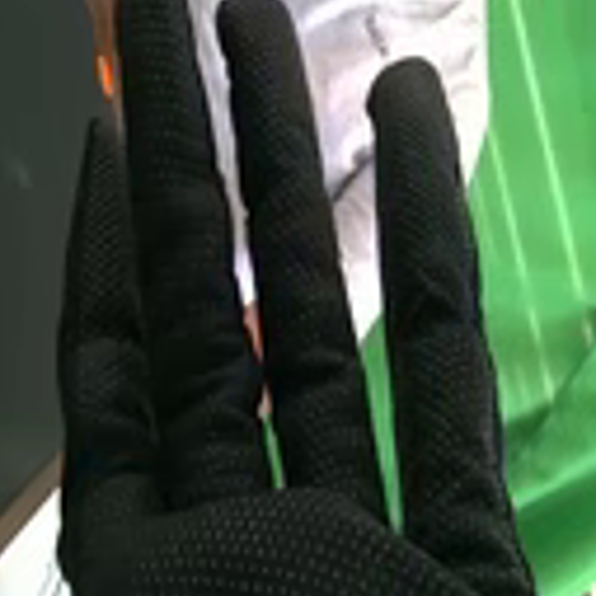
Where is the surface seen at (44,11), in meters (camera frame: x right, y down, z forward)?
(-0.160, -0.102, 0.326)

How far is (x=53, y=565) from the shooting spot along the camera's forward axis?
0.789ft

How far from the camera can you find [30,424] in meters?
0.245

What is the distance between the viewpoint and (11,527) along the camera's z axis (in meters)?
0.222

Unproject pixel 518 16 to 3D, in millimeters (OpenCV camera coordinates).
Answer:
(554, -399, 1325)

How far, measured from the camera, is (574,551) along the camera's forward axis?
1.557 meters

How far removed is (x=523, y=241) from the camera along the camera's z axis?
1.437 metres

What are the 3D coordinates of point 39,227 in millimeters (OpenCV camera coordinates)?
(-139, -21, 280)

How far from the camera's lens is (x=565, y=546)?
61.34 inches

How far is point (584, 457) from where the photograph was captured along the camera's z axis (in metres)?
1.513

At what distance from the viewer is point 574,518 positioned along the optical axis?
154.5 cm

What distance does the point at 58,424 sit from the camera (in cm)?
26.3

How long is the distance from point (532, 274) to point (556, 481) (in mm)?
355
